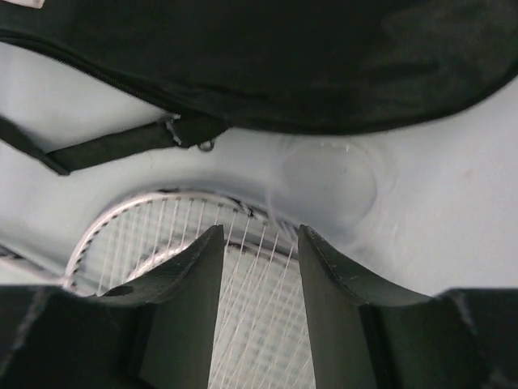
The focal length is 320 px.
How much do the fingers need to go left or right to get in line with the strap at 106,149? Roughly is fine.
Answer:
10 cm to the left
Is the bag at 283,57 less than 20 cm from where the fingers end? (yes/no)
Answer:
Yes
How far away along the pointing direction is the strap at 106,149 from the gripper fingertips? Roughly is fine.
Answer:
8 cm
